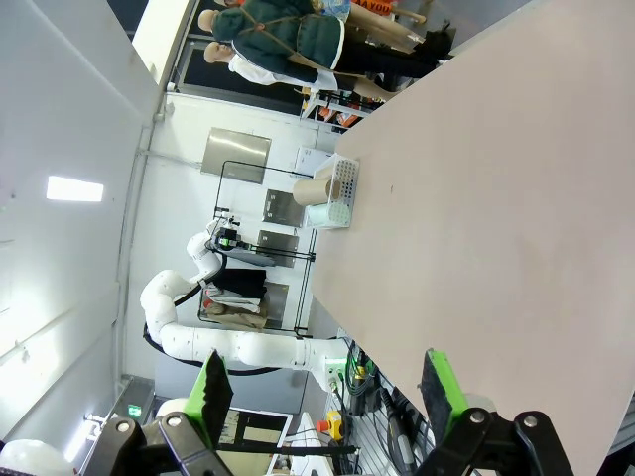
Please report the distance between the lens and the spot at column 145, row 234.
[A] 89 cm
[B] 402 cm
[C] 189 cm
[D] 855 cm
B
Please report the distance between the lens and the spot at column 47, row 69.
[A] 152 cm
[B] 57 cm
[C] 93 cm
A
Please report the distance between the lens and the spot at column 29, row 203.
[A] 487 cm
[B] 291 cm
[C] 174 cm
C
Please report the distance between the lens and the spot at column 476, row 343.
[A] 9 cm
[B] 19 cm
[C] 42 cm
C
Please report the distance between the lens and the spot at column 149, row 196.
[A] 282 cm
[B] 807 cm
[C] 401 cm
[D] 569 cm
C
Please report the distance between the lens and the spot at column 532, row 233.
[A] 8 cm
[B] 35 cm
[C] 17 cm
B
